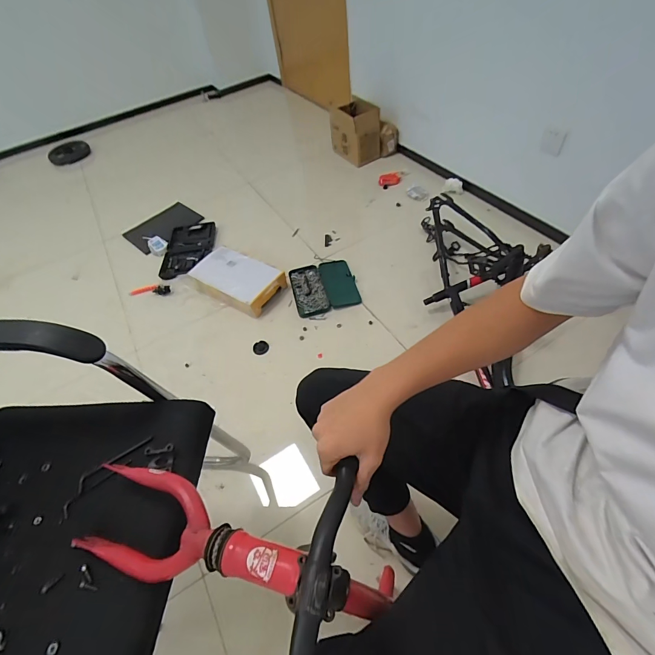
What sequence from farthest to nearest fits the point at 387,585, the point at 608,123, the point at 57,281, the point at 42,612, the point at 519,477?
the point at 57,281
the point at 608,123
the point at 387,585
the point at 42,612
the point at 519,477

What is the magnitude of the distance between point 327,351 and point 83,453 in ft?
2.518

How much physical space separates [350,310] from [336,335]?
124mm

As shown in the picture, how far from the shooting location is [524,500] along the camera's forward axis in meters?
0.396

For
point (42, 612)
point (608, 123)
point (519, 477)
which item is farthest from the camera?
point (608, 123)

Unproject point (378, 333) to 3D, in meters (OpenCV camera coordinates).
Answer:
(0.179, 0.020, 1.246)

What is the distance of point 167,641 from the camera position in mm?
760

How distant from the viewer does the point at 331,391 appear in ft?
1.981

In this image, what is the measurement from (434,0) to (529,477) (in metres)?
0.769

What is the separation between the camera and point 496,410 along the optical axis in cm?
50.3

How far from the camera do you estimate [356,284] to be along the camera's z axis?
137.6cm

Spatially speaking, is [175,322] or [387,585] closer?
[387,585]

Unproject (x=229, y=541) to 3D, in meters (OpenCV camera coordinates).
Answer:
(-0.113, 0.247, 0.410)

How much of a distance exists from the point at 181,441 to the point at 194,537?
0.187 meters

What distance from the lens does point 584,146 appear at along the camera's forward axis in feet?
4.159

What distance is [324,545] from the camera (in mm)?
339

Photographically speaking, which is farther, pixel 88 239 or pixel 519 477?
pixel 88 239

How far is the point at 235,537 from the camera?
41.2 centimetres

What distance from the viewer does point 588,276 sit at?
308 mm

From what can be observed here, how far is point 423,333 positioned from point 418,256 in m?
0.366

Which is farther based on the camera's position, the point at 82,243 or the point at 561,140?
the point at 82,243

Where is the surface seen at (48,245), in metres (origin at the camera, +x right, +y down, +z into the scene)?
(-1.375, -0.404, 1.752)

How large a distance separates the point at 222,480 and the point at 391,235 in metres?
1.149
